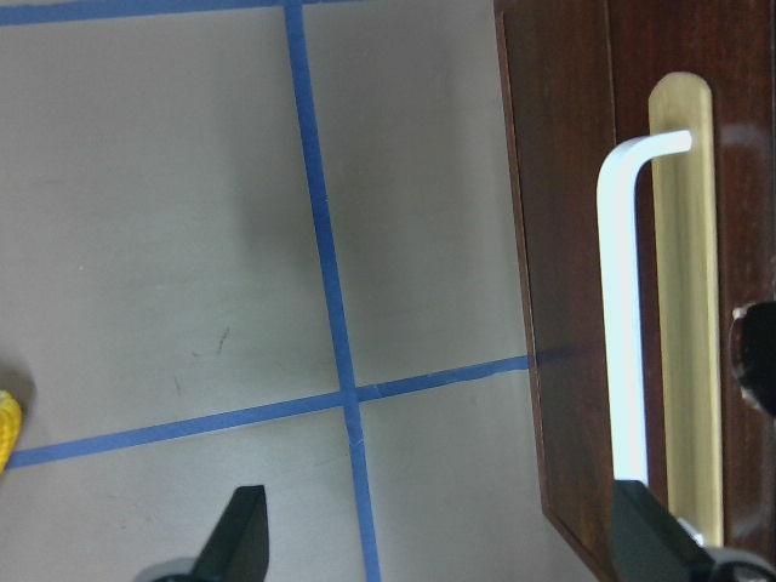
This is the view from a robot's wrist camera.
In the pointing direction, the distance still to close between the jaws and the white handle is 46 mm.
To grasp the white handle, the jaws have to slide right.
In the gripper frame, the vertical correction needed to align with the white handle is 97 mm up.
